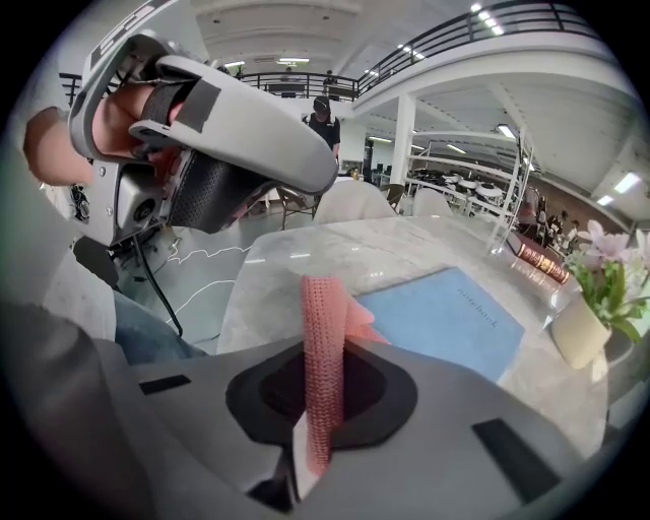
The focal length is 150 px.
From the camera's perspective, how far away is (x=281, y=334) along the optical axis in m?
0.136

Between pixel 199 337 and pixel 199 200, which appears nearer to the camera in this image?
pixel 199 200

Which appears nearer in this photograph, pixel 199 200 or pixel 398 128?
pixel 199 200

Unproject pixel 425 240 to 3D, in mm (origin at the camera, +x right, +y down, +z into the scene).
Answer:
(222, -41, 316)

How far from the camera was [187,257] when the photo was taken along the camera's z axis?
5.059ft

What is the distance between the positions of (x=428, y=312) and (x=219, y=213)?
21.5 centimetres

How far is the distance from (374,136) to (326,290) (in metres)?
5.844

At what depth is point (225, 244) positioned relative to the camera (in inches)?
72.47

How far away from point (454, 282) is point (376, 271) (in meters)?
0.120

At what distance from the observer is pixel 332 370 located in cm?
7.0

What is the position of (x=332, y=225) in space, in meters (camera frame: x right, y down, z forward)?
(0.011, -0.076, 0.358)

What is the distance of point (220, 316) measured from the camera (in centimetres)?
98.9

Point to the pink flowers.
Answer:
[615,258]

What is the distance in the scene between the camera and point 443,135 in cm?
167.4

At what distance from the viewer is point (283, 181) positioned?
0.065 m

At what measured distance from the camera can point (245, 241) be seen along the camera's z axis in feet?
6.330

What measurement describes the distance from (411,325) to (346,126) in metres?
5.619

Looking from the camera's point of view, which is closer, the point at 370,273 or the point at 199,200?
the point at 199,200
